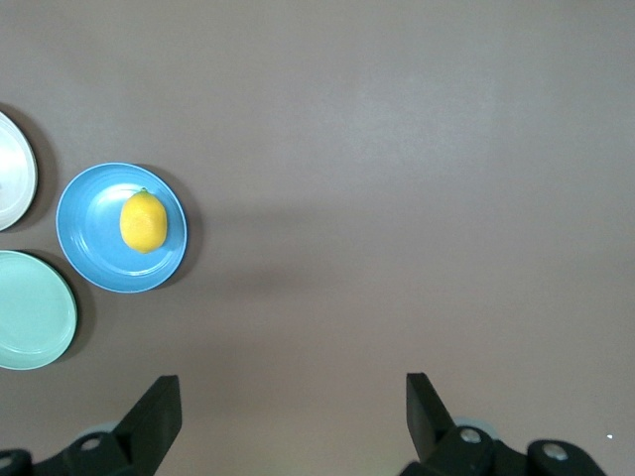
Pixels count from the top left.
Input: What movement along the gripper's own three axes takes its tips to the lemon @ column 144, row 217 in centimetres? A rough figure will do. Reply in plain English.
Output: 23 centimeters to the left, 5 centimeters up and 38 centimeters forward to reach the lemon @ column 144, row 217.
